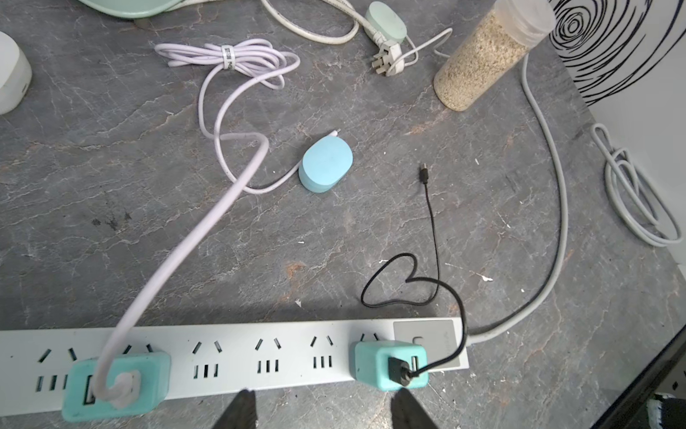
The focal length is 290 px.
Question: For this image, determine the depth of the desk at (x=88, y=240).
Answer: 8.3in

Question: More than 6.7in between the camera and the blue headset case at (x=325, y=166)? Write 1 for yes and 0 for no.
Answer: 1

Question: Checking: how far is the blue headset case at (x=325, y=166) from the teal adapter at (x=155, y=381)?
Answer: 8.2in

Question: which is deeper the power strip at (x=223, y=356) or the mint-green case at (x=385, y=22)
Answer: the mint-green case

